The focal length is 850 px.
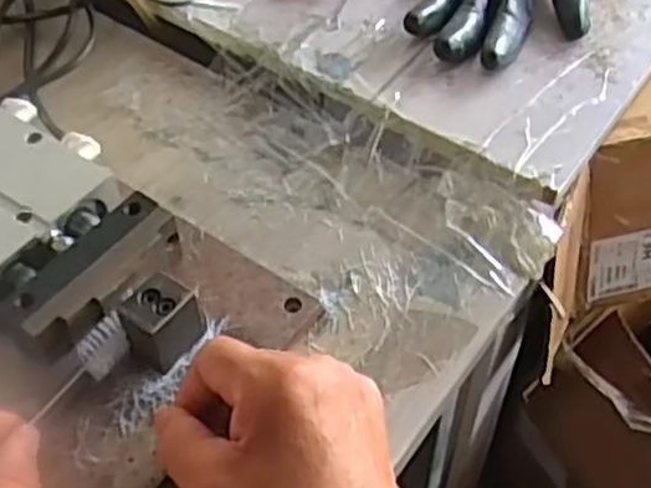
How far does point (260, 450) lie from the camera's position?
354 mm

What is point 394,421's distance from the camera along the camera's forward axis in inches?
17.05

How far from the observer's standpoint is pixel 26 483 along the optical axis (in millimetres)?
375

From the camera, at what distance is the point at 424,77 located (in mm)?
575

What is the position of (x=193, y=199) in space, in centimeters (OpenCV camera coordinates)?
(-8.1, -2.8, 53.1)

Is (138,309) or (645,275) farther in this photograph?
(645,275)

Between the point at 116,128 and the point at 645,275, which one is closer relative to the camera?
the point at 116,128

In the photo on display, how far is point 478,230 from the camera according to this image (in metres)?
0.499

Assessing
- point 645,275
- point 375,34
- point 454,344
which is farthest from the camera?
point 645,275

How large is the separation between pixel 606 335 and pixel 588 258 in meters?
0.147

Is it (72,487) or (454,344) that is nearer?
(72,487)

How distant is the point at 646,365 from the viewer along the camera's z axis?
86.1cm

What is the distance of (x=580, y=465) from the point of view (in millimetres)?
907

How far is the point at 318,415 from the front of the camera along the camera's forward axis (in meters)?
0.355

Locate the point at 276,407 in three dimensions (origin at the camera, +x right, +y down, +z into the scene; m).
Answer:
(-0.020, 0.067, 0.354)

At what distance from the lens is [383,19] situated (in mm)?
612

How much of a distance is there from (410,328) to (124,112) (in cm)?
25.5

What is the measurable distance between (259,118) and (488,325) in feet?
0.703

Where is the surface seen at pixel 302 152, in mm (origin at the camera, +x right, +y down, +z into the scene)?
(-14, -60, 550)

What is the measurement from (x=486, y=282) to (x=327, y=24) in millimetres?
238

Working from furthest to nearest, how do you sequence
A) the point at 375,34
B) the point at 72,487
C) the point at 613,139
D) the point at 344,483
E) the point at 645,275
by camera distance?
1. the point at 645,275
2. the point at 613,139
3. the point at 375,34
4. the point at 72,487
5. the point at 344,483

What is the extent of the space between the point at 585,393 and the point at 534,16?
0.422 m

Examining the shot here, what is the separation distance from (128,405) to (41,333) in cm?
5.5
